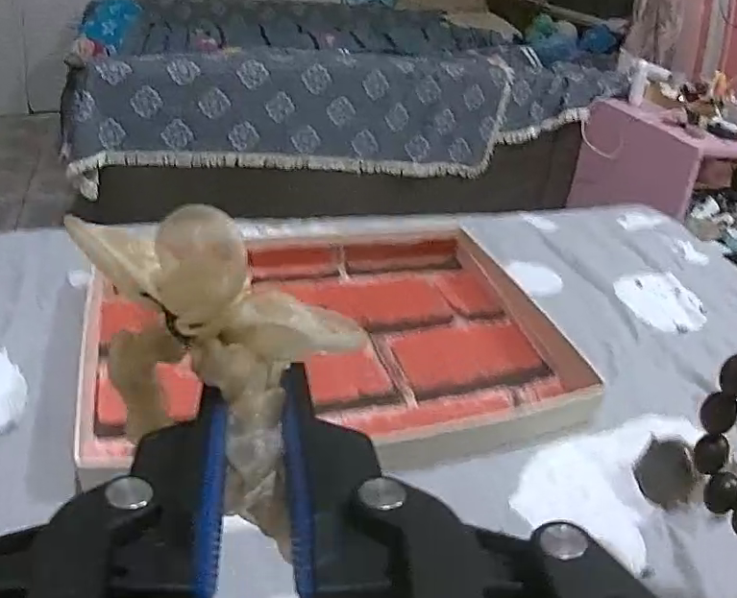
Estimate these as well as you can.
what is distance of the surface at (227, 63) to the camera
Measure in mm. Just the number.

1395

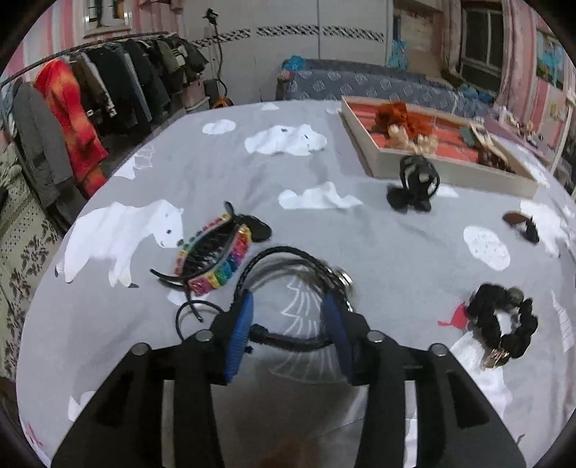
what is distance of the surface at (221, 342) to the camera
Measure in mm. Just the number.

71

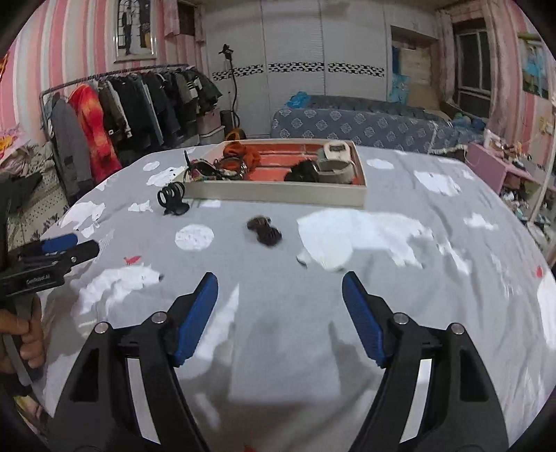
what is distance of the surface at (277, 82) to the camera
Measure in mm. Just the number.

2927

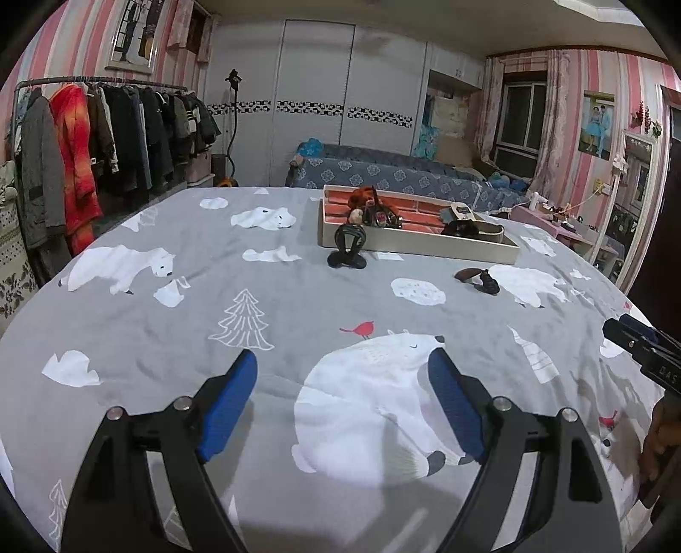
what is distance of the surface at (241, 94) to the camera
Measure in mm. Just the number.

2636

